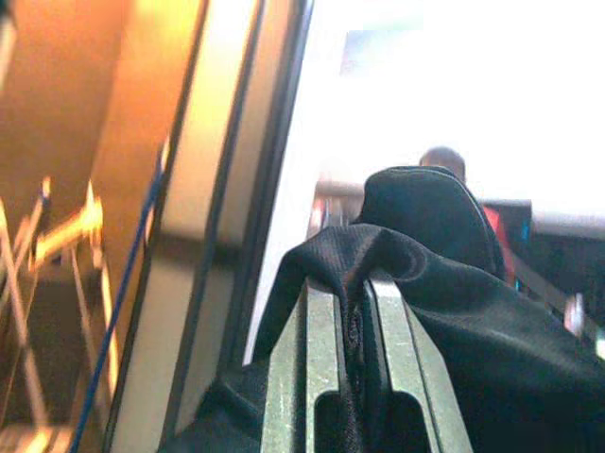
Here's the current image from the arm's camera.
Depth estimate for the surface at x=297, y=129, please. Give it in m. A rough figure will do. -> 0.96
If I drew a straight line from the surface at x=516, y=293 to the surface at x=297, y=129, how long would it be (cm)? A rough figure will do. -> 89
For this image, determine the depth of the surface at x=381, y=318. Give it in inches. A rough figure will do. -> 3
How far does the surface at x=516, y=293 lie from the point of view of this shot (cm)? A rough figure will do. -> 11
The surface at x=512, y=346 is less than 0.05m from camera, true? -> no
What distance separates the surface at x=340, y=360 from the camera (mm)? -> 70
